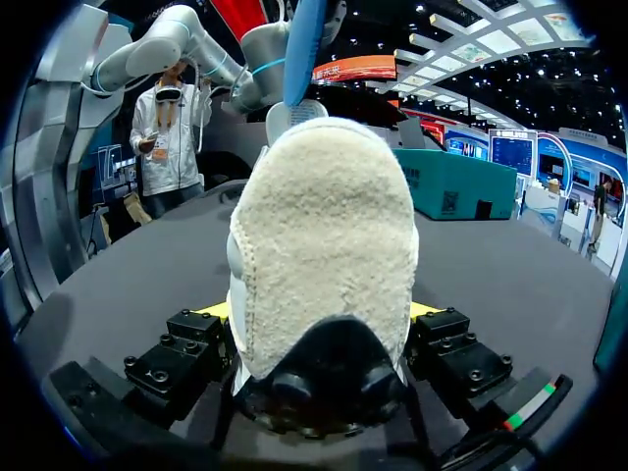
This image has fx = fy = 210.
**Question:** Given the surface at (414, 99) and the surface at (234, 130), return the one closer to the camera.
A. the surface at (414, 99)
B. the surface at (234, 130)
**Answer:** B.

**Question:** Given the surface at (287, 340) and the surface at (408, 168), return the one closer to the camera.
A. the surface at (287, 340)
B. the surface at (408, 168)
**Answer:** A.

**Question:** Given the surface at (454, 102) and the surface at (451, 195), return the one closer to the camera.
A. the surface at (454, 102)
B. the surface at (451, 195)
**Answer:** B.

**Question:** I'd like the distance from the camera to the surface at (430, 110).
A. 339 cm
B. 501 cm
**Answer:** B.

